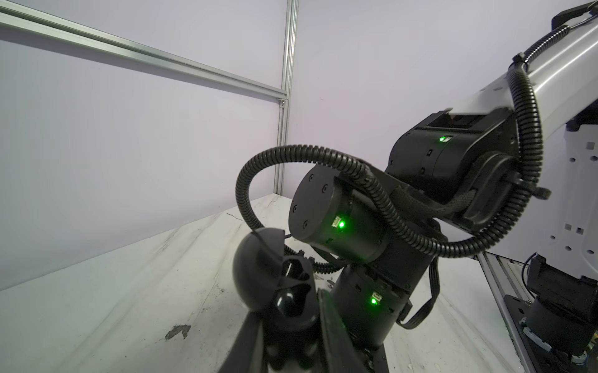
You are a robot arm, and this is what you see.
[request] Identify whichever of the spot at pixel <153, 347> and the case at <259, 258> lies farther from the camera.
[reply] the spot at pixel <153, 347>
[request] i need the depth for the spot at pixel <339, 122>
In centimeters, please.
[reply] 78.5 cm
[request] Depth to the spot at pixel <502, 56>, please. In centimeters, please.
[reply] 53.8 cm
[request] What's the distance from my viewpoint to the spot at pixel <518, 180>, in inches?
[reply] 5.3 in
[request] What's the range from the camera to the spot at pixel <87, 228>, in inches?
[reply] 16.8 in
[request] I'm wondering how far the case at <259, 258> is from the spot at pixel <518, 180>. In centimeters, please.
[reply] 17.0 cm
